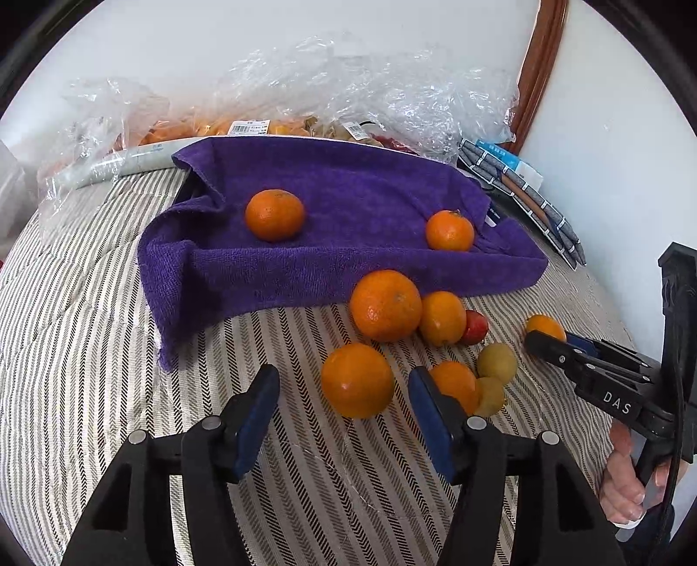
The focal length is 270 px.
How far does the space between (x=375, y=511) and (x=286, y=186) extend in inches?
10.19

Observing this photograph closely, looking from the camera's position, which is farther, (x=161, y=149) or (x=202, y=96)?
(x=202, y=96)

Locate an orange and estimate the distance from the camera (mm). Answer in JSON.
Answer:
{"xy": [358, 379], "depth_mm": 97}

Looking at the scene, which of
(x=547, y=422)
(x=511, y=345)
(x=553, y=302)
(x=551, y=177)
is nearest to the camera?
(x=547, y=422)

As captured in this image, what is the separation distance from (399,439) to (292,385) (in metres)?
0.06

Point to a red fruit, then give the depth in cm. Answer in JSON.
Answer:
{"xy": [475, 327], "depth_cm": 15.4}

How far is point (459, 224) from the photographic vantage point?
0.643ft

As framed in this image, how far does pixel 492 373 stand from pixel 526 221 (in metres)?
0.40

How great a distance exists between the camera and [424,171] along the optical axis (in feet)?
1.02

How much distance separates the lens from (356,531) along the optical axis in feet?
0.27

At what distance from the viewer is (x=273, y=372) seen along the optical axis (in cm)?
10.4

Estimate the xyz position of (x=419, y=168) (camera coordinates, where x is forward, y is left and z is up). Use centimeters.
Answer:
(31.1, -9.9, 17.5)

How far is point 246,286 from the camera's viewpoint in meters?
0.13

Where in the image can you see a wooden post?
(538,65)

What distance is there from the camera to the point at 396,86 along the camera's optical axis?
0.32 m

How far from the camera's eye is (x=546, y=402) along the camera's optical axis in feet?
0.48

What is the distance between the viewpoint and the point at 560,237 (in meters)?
0.32

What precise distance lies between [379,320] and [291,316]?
50mm

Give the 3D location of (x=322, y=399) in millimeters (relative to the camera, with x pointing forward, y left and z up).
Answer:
(123, 10, -47)

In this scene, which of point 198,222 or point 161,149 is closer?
point 198,222

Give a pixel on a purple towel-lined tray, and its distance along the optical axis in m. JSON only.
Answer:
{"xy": [348, 261], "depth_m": 0.140}
